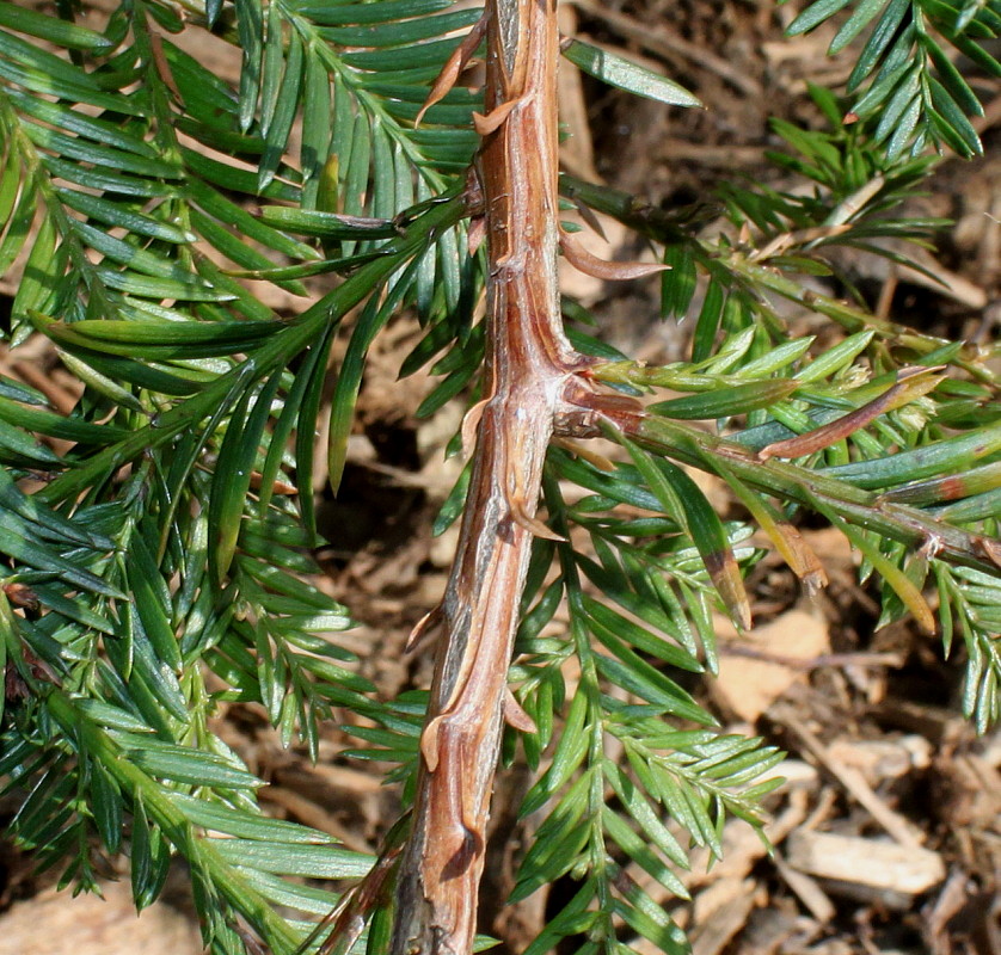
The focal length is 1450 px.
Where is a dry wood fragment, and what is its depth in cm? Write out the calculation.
Position in the image: (865, 864)
Edges: (786, 850), (944, 878)
Size in pixels = √((944 − 786)² + (878 − 850)²) = 160 px
Real size ≈ 3.3 cm
Distance = focal length × real size / size in pixels = 1450 × 3.3 / 160 = 29.9 cm
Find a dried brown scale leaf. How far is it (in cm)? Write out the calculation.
Position in the image: (858, 418)
Edges: (760, 458), (941, 368)
Size in pixels = √((941 − 760)² + (458 − 368)²) = 202 px
Real size ≈ 2.1 cm
Distance = focal length × real size / size in pixels = 1450 × 2.1 / 202 = 15.1 cm
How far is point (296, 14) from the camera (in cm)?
18.8
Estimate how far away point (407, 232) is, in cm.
16.6
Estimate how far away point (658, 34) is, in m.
0.36
